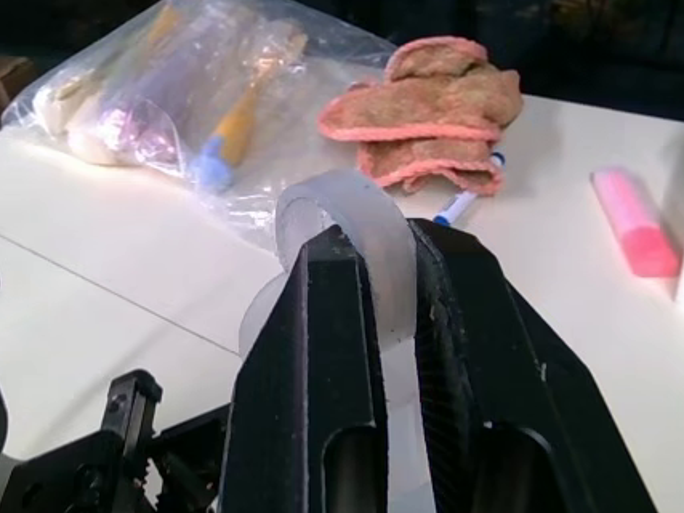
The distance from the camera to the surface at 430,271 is 8.5 centimetres.
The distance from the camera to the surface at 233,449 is 6.1 centimetres.
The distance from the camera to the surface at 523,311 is 7.5 centimetres.
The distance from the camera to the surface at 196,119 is 58.2 centimetres.
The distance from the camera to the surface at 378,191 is 9.5 centimetres.
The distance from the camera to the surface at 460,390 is 6.6 centimetres.
